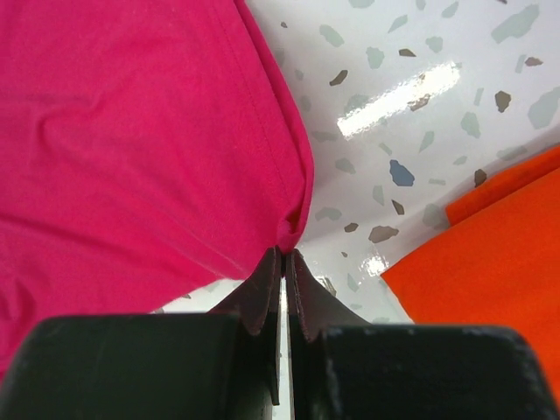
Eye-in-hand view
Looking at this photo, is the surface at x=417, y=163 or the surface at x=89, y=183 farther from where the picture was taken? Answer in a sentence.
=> Between the surface at x=417, y=163 and the surface at x=89, y=183, the greater distance from the camera belongs to the surface at x=89, y=183.
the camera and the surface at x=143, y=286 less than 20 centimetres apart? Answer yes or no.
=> No.
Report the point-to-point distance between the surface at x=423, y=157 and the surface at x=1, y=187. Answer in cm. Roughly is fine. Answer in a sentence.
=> Measured in 3D, the distance from the surface at x=423, y=157 to the surface at x=1, y=187 is 35 centimetres.
